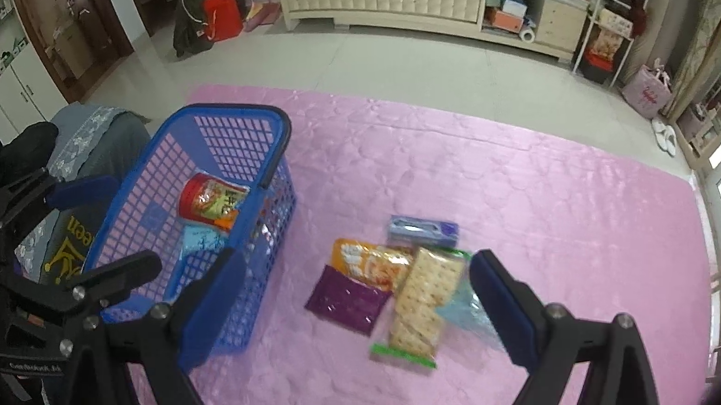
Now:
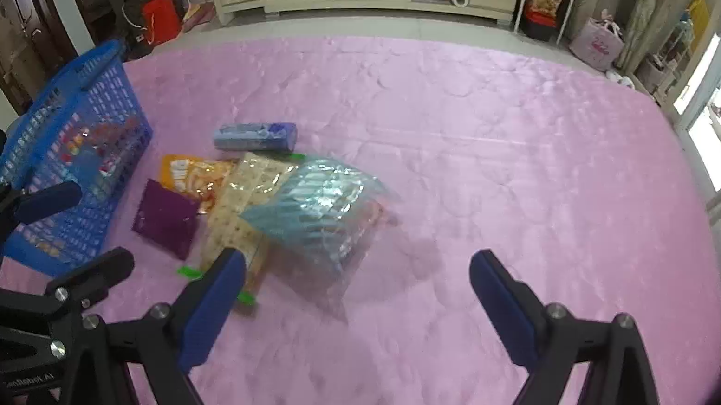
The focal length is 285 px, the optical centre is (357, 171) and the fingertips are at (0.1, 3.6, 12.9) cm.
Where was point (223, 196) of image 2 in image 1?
[405, 286]
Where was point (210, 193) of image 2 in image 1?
[387, 279]
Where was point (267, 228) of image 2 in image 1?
[457, 322]
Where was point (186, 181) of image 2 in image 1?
[362, 267]
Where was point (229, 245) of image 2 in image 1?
[419, 329]
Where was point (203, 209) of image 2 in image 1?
[382, 294]
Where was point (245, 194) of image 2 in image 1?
[426, 287]
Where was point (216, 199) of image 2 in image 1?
[395, 286]
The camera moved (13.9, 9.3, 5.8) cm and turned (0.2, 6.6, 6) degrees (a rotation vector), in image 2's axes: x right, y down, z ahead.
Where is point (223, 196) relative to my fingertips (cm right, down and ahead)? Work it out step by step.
In image 1: (405, 286)
Lens distortion: too large to triangulate
Depth by eye: about 21.5 cm
Right of the camera: about -11.1 cm
Down from the camera: about 2.0 cm
Offset = (right, down, depth) - fingertips = (-11.1, 2.0, 21.5) - (0.1, 3.6, 12.9) = (-11.2, -1.6, 8.6) cm
Would closing now pinch that exact spot? no
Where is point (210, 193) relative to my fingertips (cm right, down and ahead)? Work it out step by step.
In image 1: (387, 279)
Lens distortion: too large to triangulate
Depth by eye: about 22.2 cm
Right of the camera: about -12.7 cm
Down from the camera: about 1.9 cm
Offset = (right, down, depth) - fingertips = (-12.7, 1.9, 22.2) - (0.1, 3.6, 12.9) = (-12.8, -1.7, 9.3) cm
Would closing now pinch that exact spot? no
